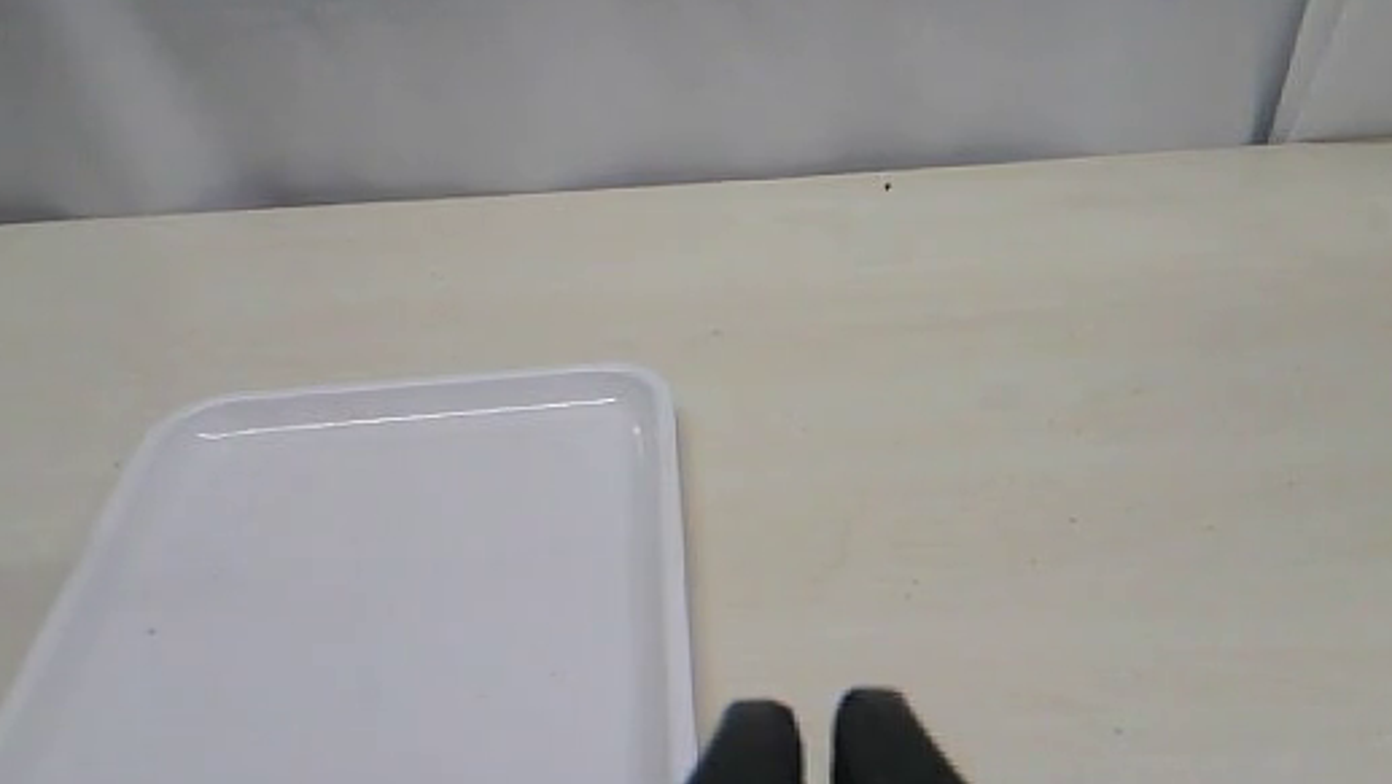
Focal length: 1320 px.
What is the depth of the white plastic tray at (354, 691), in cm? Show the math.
Physical span ~ 19.6 cm
Edge pixels: (3, 707), (686, 639)
Span in pixels = sqrt((686 - 3)**2 + (707 - 639)**2) = 686 px
Depth = focal length * physical span / span in pixels = 1320 * 19.6 / 686 = 37.7 cm
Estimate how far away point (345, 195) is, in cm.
68.7
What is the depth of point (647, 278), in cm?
60.5
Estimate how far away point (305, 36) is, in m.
0.632
